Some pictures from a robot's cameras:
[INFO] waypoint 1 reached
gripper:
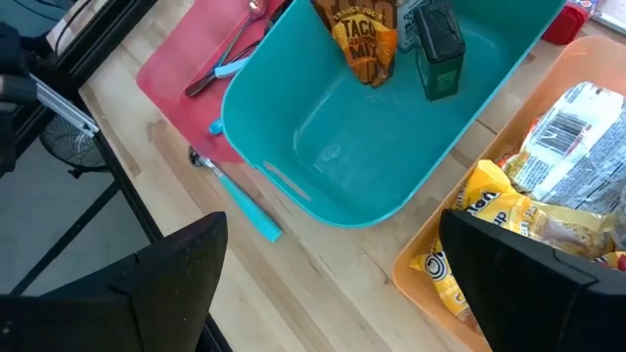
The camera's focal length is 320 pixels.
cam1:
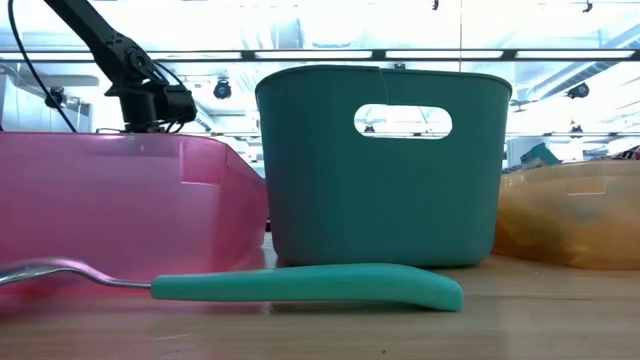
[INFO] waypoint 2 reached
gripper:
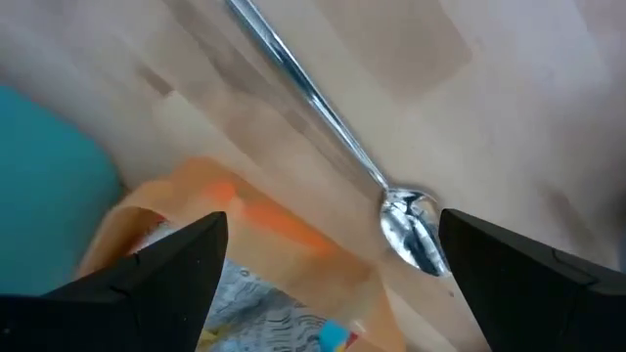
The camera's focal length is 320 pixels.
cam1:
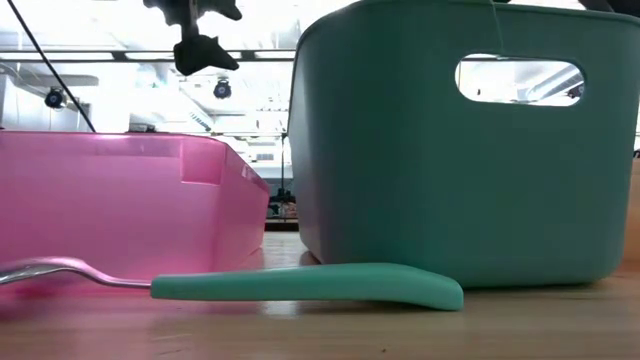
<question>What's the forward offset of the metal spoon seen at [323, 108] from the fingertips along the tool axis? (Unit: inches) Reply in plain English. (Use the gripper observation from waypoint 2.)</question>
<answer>Counting only the direction the gripper points, the metal spoon seen at [323, 108] is ahead of the jaw tips by 3.4 inches.</answer>
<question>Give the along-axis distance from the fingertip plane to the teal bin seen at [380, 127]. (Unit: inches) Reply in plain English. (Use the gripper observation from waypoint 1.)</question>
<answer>Along the gripper's pointing direction, the teal bin seen at [380, 127] lies ahead of the fingertips by 10.0 inches.</answer>
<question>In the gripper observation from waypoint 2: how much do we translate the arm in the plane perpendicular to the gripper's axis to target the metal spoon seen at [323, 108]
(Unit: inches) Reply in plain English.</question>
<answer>You point straight at the metal spoon seen at [323, 108] after moving 0.2 inches left and 1.1 inches up.</answer>
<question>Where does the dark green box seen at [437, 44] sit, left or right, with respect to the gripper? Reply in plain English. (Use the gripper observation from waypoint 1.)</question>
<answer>The dark green box seen at [437, 44] is positioned to the gripper's right.</answer>
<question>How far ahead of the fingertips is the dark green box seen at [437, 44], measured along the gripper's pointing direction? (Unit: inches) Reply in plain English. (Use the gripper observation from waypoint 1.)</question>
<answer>Along the gripper's pointing direction, the dark green box seen at [437, 44] lies ahead of the fingertips by 7.8 inches.</answer>
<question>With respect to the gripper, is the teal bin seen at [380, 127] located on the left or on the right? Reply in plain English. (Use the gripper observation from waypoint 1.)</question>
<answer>To line up with the teal bin seen at [380, 127], the gripper must shift right.</answer>
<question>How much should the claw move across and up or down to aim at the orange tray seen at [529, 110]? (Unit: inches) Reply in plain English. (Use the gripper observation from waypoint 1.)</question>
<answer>Aligning the claw with the orange tray seen at [529, 110] in the gripper's own frame takes 6.9 inches right and 0.5 inches up.</answer>
